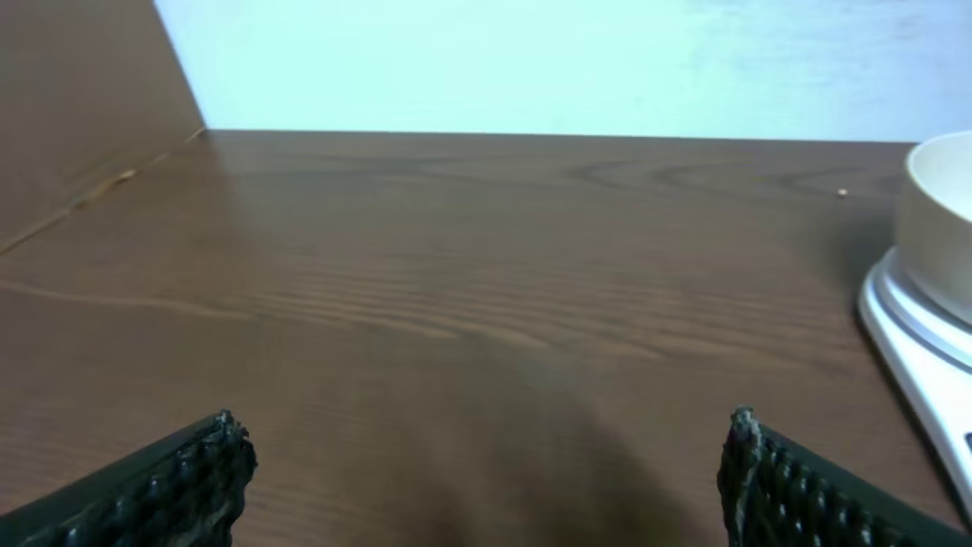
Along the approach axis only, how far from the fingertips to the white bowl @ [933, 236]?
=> The along-axis distance from the fingertips to the white bowl @ [933, 236] works out to 166mm.
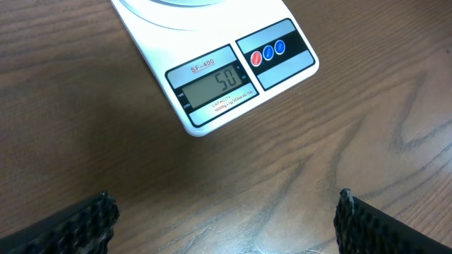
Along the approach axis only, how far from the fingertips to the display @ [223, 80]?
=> The along-axis distance from the fingertips to the display @ [223, 80] works out to 131mm.
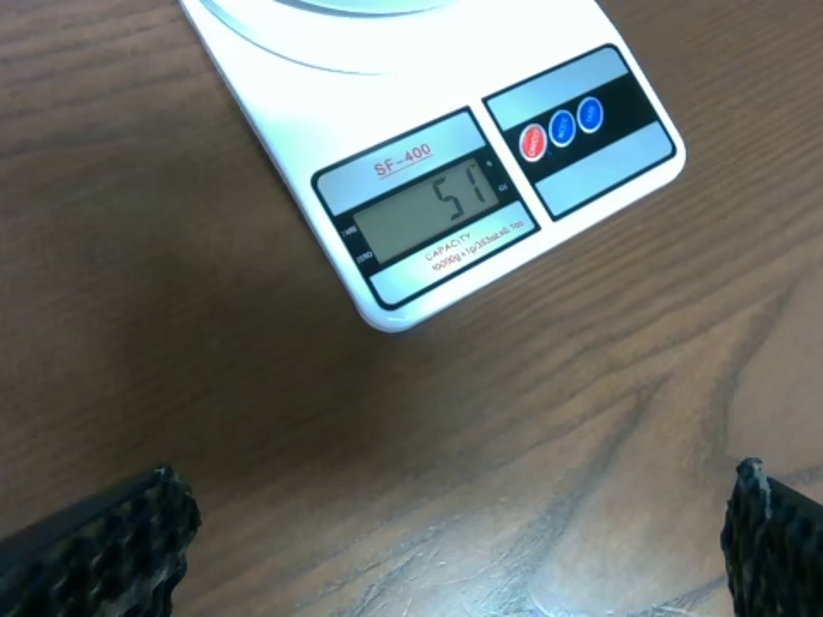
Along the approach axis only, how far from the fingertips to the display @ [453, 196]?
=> The along-axis distance from the fingertips to the display @ [453, 196] works out to 131mm.
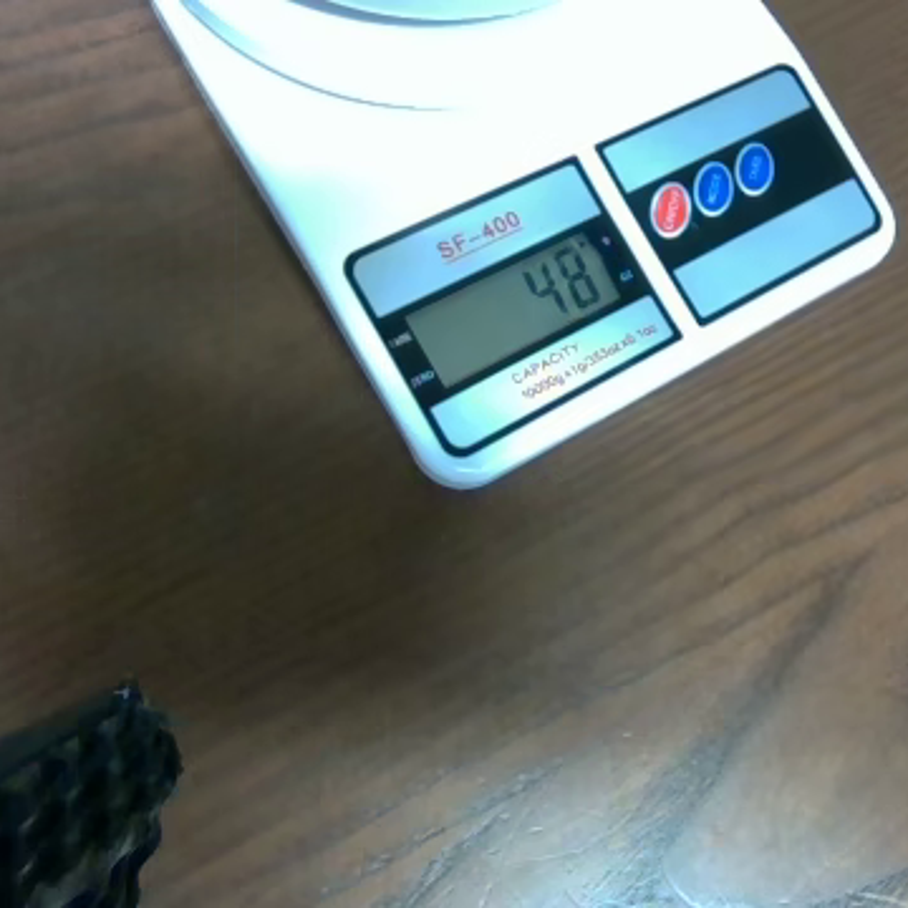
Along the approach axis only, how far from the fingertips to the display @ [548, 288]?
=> The along-axis distance from the fingertips to the display @ [548, 288] works out to 131mm.
